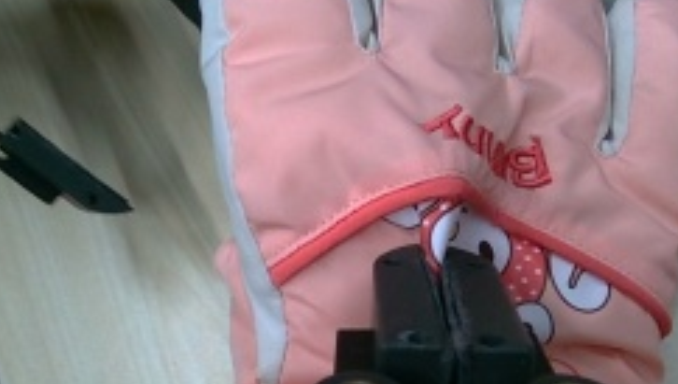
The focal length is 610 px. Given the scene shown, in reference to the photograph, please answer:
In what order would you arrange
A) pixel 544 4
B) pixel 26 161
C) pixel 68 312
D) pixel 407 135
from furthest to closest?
pixel 68 312 > pixel 26 161 > pixel 544 4 > pixel 407 135

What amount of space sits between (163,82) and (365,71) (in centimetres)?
15.8

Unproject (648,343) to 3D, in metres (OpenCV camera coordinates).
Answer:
(0.059, 0.029, 0.110)

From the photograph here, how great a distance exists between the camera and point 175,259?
8.33 inches

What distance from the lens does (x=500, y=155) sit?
11.0cm

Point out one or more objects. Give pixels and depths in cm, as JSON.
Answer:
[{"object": "glove", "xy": [463, 152], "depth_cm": 10.2}]

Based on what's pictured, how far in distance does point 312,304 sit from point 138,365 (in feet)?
0.382

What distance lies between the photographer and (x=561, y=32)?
0.123 m

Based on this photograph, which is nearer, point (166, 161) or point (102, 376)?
point (102, 376)

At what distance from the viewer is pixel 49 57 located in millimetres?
272

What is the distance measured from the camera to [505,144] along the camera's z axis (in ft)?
0.367

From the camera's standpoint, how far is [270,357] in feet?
0.364

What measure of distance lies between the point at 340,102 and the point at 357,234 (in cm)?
2.3

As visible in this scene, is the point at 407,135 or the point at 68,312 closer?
the point at 407,135

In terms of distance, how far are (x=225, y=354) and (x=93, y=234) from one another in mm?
72

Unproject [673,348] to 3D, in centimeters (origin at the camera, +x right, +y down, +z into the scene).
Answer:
(9.2, 4.3, 15.9)

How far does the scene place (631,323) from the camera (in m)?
0.108

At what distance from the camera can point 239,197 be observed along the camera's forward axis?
0.111 metres
